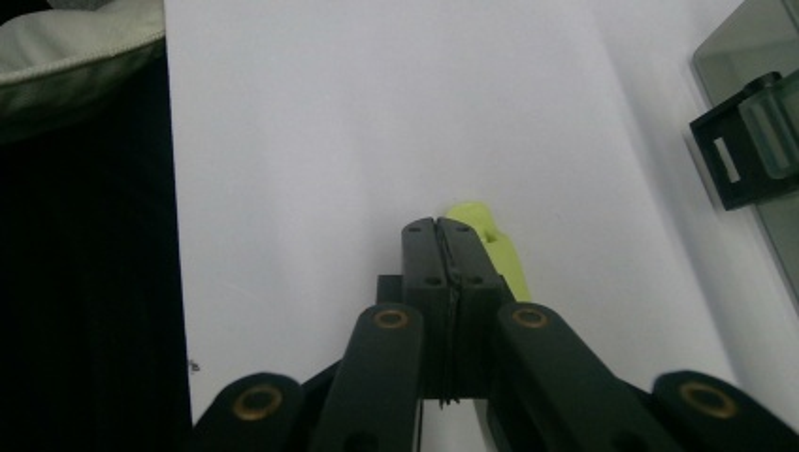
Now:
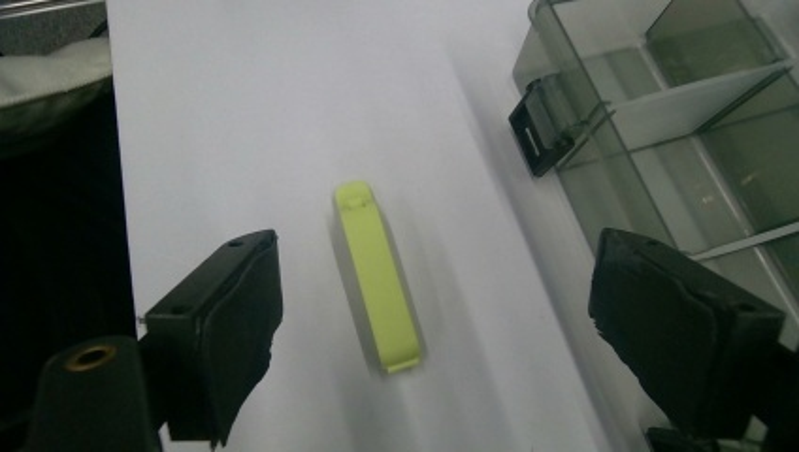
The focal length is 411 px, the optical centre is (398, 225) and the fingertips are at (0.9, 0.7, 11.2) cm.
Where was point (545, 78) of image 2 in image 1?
[794, 73]
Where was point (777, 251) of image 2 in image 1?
out of view
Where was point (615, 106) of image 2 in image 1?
out of view
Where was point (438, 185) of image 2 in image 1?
[582, 210]
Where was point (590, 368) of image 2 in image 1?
out of view
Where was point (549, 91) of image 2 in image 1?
[796, 93]
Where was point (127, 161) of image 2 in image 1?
[180, 154]
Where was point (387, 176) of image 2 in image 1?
[511, 195]
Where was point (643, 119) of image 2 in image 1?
out of view
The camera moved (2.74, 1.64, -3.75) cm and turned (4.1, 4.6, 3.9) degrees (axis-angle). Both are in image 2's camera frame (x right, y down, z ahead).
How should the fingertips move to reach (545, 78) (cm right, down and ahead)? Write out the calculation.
Same point in image 1: (794, 73)
Lens distortion: small
Without the rotation = (794, 73) rotated by (-4.1, -4.6, -3.9) degrees = (717, 92)
Shift in x = 717 − 545 = 172 px
Pixels from centre = 717 − 398 = 319 px
Depth = (focal length × move right − pixels from centre × move ahead) ÷ shift = (411 × 2.74 − 319 × (-3.75)) ÷ 172 = (1126.14 − (-1196.25)) ÷ 172 = 2322.39 ÷ 172 = 13.5 cm
Right of the camera = (x − centre x) × depth ÷ focal length = (545 − 398) × 13.5 ÷ 411 = 4.8 cm
Down from the camera = (y − centre y) × depth ÷ focal length = (78 − 225) × 13.5 ÷ 411 = -4.8 cm
Offset = (right, down, depth) − fingertips = (4.8, -4.8, 13.5) − (0.9, 0.7, 11.2) = (3.9, -5.5, 2.3) cm
Is that point where the fingertips would close? no
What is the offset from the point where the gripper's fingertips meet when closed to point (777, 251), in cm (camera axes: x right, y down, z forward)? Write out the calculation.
Same point in image 1: out of view, so can't triangulate
Depth ≈ 14.5 cm
Right of the camera = (x − centre x) × depth ÷ focal length = (777 − 398) × 14.5 ÷ 411 = 13.4 cm
Down from the camera = (y − centre y) × depth ÷ focal length = (251 − 225) × 14.5 ÷ 411 = 0.9 cm
Offset = (right, down, depth) − fingertips = (13.4, 0.9, 14.5) − (0.9, 0.7, 11.2) = (12.5, 0.2, 3.3) cm
Is that point where the fingertips would close? no
